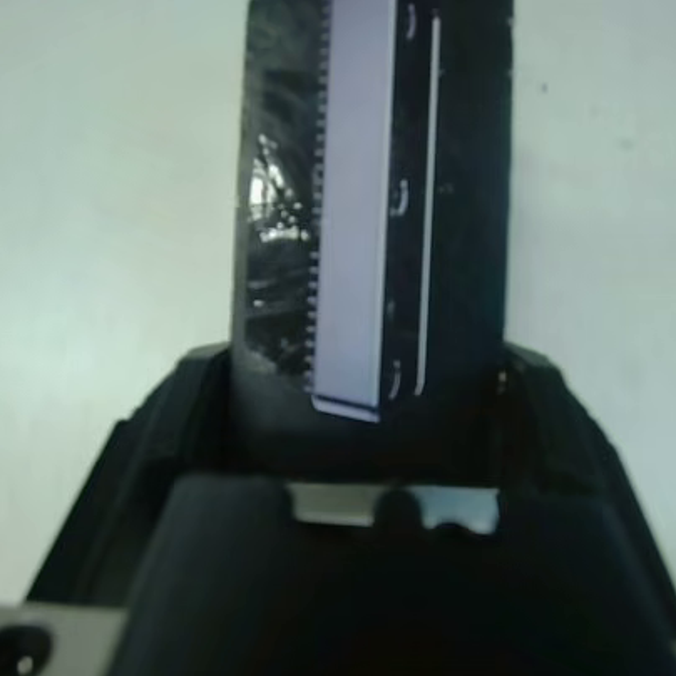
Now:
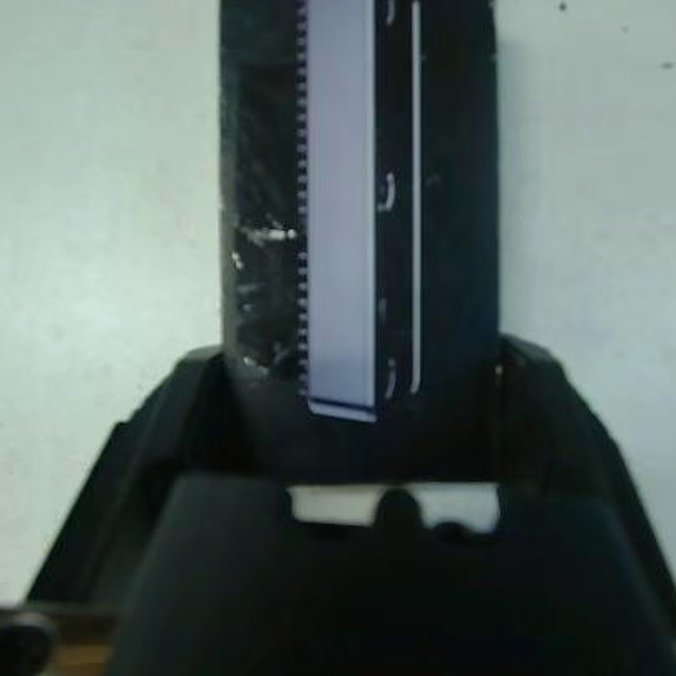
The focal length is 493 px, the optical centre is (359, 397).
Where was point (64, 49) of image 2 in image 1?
[143, 49]
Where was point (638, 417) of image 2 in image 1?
[603, 420]
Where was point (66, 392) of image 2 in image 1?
[81, 317]
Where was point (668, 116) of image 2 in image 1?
[631, 184]
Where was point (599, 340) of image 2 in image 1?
[571, 348]
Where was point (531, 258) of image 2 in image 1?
[515, 273]
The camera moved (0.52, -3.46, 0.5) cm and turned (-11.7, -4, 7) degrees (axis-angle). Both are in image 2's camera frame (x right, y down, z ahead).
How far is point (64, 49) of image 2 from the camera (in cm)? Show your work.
Same point in image 1: (143, 49)
Lens distortion: small
With the camera's turn undone = (143, 49) rotated by (11.7, 4, -7) degrees = (95, -79)
Parallax in y = -79 - 49 = -128 px
Pixels from centre = -79 - 397 = -476 px
Depth = (focal length × move down - pixels from centre × move ahead) / parallax = (493 × (-3.46) - (-476) × 0.5) / (-128) = (-1705.78 - (-238)) / (-128) = -1467.78 / (-128) = 11.5 cm
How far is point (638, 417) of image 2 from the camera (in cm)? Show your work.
Same point in image 1: (603, 420)
Lens distortion: small
With the camera's turn undone = (603, 420) rotated by (11.7, 4, -7) degrees = (647, 284)
Parallax in y = 284 - 417 = -133 px
Pixels from centre = 284 - 397 = -113 px
Depth = (focal length × move down - pixels from centre × move ahead) / parallax = (493 × (-3.46) - (-113) × 0.5) / (-133) = (-1705.78 - (-56.5)) / (-133) = -1649.28 / (-133) = 12.4 cm
